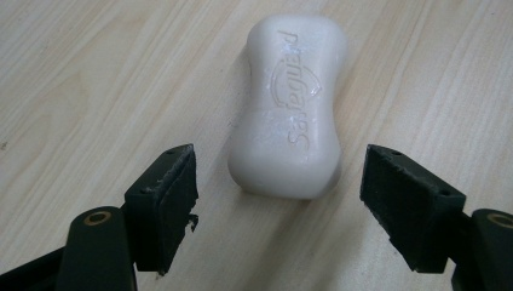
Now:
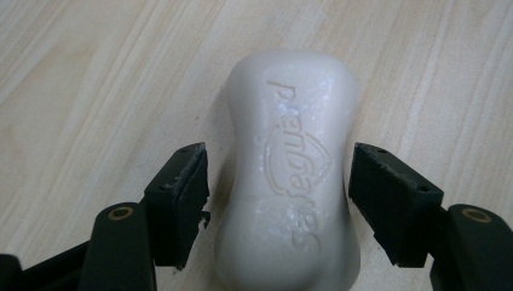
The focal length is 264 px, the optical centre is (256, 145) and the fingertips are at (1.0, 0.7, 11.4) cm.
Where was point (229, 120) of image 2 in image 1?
[246, 71]
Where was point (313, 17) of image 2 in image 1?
out of view
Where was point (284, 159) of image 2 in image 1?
[285, 83]
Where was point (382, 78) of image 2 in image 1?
[373, 45]
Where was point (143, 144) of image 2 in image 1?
[177, 89]
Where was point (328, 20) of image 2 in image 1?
[331, 1]
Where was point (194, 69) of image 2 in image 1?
[222, 35]
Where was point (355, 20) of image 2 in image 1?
[353, 1]
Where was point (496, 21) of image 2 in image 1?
[470, 9]
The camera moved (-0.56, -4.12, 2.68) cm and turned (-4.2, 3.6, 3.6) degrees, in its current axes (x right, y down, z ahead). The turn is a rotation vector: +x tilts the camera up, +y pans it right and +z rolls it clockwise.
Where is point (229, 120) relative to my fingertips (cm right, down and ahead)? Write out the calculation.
In image 1: (246, 71)
Lens distortion: small
Corrected for the turn = (246, 71) rotated by (4.2, -3.6, -3.6) degrees = (224, 51)
Disparity in y = 51 - 120 = -69 px
Pixels from centre = 51 - 145 = -94 px
Depth = (focal length * move down - pixels from centre * move ahead) / disparity = (264 * (-4.12) - (-94) * 2.68) / (-69) = (-1087.68 - (-251.92)) / (-69) = -835.76 / (-69) = 12.1 cm
Right of the camera = (x - centre x) * depth / focal length = (229 - 256) * 12.1 / 264 = -1.2 cm
Down from the camera = (y - centre y) * depth / focal length = (120 - 145) * 12.1 / 264 = -1.1 cm
From the fingertips = (right, down, depth) - fingertips = (-1.2, -1.1, 12.1) - (1.0, 0.7, 11.4) = (-2.2, -1.8, 0.7) cm
Between the fingers? maybe
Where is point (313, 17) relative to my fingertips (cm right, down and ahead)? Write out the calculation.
In image 1: out of view, so can't triangulate
Depth ~ 13.2 cm
Right of the camera = (x - centre x) * depth / focal length = (313 - 256) * 13.2 / 264 = 2.9 cm
Down from the camera = (y - centre y) * depth / focal length = (17 - 145) * 13.2 / 264 = -6.4 cm
From the fingertips = (right, down, depth) - fingertips = (2.9, -6.4, 13.2) - (1.0, 0.7, 11.4) = (1.9, -7.1, 1.8) cm
Between the fingers? no
